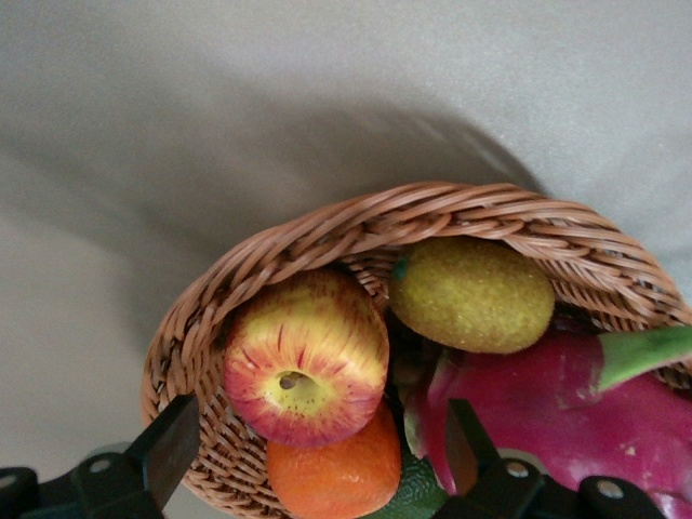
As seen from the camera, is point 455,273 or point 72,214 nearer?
point 455,273

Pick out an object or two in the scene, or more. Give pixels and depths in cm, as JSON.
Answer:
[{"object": "apple", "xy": [305, 373], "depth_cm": 16.0}, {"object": "small yellow-green fruit", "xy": [473, 293], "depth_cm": 15.2}, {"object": "dragon fruit", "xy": [541, 409], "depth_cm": 16.3}]

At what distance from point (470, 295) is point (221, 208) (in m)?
0.121

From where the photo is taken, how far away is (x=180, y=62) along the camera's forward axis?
0.162 m

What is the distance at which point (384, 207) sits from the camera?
0.129 meters

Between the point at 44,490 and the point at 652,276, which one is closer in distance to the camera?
the point at 44,490

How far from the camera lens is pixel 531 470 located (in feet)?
0.343

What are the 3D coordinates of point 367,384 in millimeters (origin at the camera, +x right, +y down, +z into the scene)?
(7, 46, 161)

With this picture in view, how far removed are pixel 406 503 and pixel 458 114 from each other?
0.204 m

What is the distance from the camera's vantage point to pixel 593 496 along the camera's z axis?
95 mm

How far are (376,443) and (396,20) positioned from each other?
0.601 ft

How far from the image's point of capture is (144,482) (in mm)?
109

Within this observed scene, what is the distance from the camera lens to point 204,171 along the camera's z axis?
0.187 metres

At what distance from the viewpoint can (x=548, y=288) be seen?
16.5cm

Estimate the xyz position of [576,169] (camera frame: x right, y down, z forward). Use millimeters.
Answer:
(108, -45, 198)

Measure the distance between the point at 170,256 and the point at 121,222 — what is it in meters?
0.027

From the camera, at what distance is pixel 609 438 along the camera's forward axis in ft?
0.501

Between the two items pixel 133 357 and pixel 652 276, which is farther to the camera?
pixel 133 357
